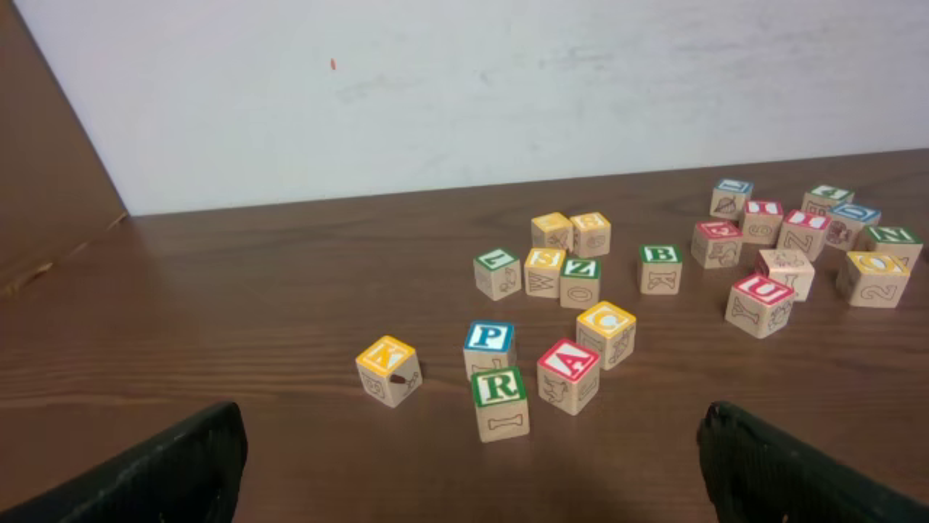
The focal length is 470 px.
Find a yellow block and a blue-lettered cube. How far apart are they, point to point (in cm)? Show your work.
Yellow block: at (388, 353), depth ≈ 31.4 cm
Blue-lettered cube: at (491, 334), depth ≈ 31.9 cm
Offset across the image ≈ 7.0 cm
Depth offset = 31.9 - 31.4 = 0.5 cm
Straight-line distance = √(offset across the image² + depth offset²) = √(7.0² + 0.5²) = 7.0 cm
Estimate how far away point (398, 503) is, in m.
0.255
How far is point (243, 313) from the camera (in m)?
0.429
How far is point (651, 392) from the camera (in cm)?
30.0
